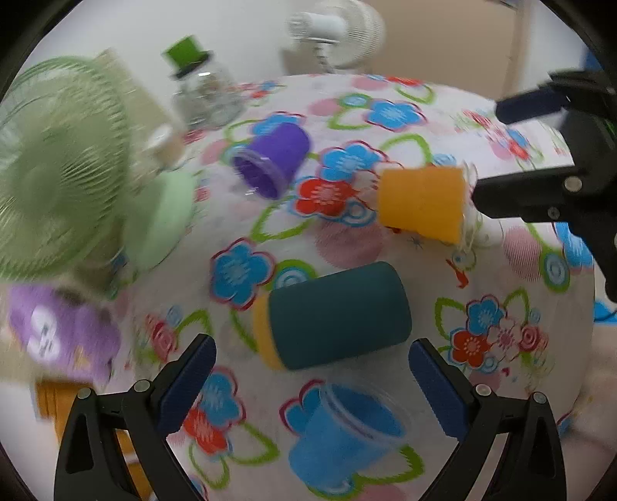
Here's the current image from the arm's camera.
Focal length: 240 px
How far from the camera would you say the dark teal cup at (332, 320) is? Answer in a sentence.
I'd say 15.9 cm.
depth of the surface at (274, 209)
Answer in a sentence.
The camera is 25.9 cm from the surface at (274, 209).
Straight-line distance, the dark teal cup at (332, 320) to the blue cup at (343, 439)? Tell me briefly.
About 8.2 cm apart.
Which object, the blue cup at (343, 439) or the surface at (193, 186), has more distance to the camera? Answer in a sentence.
The surface at (193, 186) is farther.
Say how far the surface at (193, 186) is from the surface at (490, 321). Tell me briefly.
About 40.9 cm, straight-line.
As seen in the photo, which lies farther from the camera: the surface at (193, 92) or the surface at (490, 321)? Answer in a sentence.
It's the surface at (193, 92).
